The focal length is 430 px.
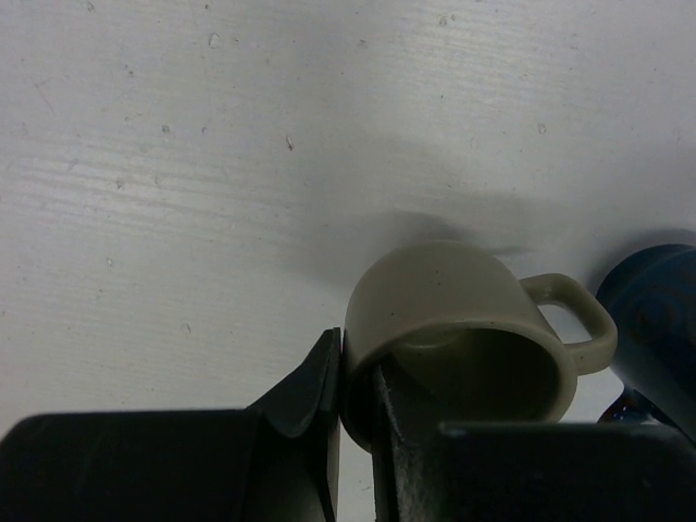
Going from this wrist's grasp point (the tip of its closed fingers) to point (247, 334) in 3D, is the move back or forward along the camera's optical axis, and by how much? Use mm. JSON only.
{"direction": "forward", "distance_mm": 40}

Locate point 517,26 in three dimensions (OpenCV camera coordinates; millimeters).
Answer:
(51, -77, 135)

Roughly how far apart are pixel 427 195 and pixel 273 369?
93mm

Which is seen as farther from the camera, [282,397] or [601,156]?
[601,156]

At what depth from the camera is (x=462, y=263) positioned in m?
0.123

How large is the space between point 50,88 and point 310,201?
0.094 metres

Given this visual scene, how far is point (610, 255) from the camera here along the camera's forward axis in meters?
0.174

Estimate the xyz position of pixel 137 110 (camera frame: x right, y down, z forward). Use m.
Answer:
(-0.075, -0.054, 0.145)

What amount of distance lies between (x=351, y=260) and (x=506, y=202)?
64 mm

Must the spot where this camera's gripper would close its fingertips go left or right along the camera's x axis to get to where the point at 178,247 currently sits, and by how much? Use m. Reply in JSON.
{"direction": "left", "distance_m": 0.069}

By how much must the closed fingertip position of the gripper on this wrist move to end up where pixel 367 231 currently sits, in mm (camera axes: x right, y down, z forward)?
(5, -32, 17)

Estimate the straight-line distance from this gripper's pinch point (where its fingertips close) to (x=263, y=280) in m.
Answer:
0.047

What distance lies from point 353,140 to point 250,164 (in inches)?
1.50

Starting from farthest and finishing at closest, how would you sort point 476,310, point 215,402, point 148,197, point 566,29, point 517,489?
1. point 148,197
2. point 566,29
3. point 476,310
4. point 215,402
5. point 517,489

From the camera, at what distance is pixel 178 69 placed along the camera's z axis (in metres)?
0.139

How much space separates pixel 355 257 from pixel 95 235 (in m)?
0.102

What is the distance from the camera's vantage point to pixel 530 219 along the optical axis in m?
0.166

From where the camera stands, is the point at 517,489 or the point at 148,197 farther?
the point at 148,197

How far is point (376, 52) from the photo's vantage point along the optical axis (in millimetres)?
138

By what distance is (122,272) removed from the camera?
17.4cm

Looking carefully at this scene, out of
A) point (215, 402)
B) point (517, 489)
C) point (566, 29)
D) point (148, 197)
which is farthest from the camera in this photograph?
point (148, 197)

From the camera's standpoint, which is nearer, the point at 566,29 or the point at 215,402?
the point at 215,402

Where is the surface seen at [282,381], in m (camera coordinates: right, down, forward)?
(-0.015, 0.023, 0.088)

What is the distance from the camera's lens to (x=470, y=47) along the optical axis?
0.451ft

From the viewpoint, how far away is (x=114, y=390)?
0.667ft

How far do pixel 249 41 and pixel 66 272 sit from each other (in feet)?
0.388

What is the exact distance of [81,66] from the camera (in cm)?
13.8
